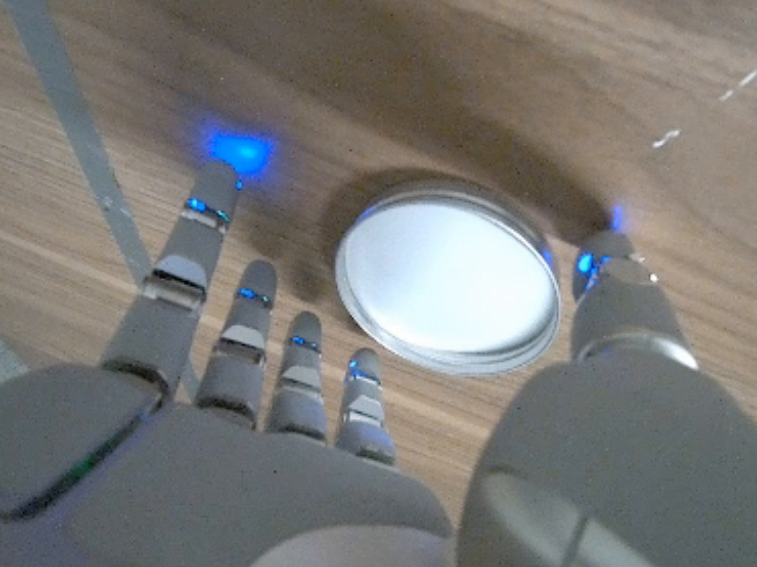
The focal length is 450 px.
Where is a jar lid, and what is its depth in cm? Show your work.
Position in the image: (447, 279)
Edge pixels: (352, 227), (555, 337)
Apparent size = √((555 - 352)² + (337 - 227)²) = 231 px
Physical size ≈ 8.1 cm
Distance = focal length · physical size / apparent size = 450 · 8.1 / 231 = 15.8 cm
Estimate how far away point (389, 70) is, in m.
0.123
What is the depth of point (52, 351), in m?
0.400
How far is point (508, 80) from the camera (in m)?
0.115
